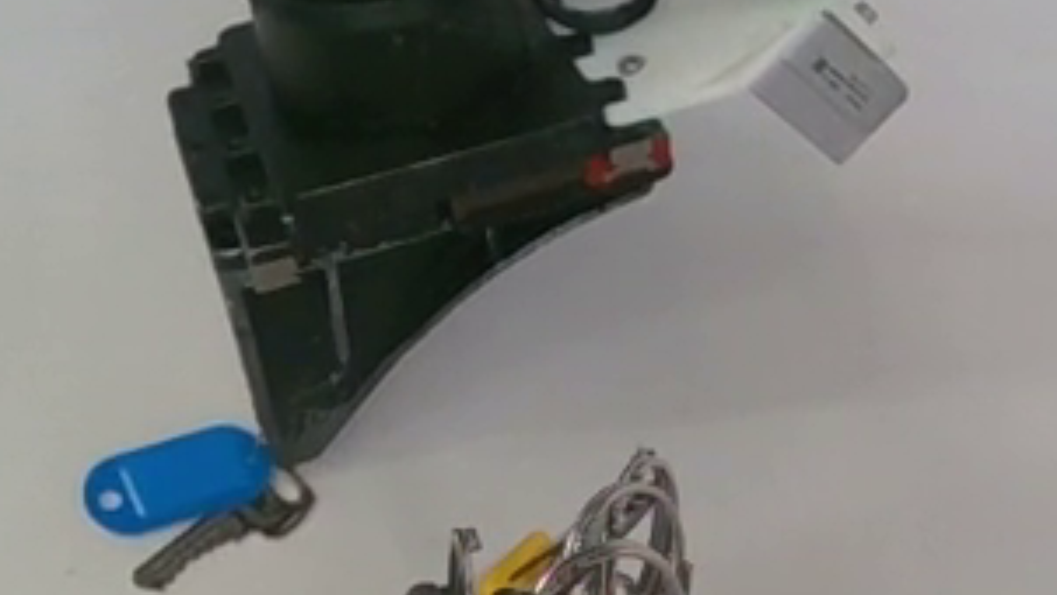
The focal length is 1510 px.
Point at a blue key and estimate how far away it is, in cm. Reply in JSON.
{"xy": [197, 474], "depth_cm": 38.2}
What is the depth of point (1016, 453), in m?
0.508
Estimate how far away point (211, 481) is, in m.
0.382
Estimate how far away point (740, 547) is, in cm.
44.3
